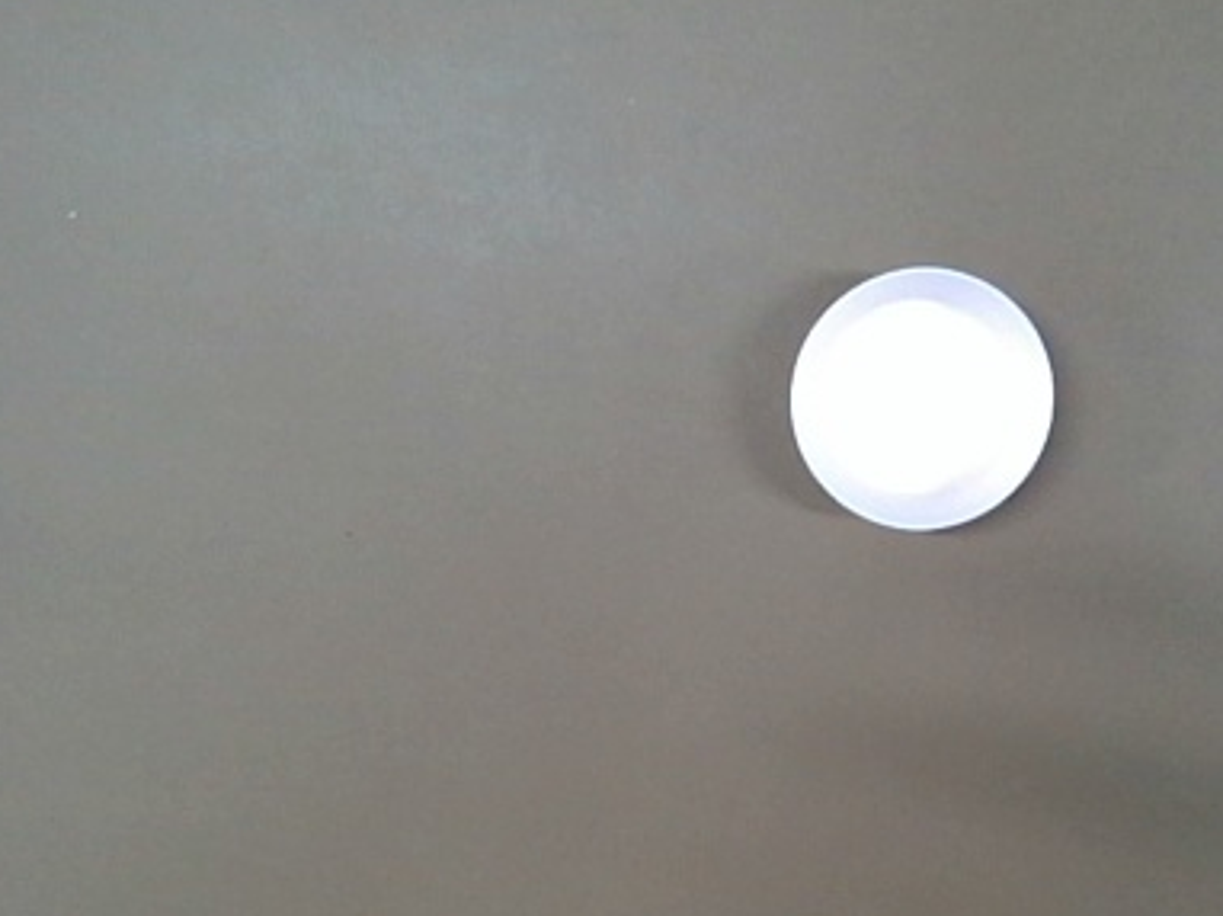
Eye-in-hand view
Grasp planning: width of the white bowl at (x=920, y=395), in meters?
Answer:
~0.122 meters
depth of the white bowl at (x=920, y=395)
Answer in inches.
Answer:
~23.8 inches
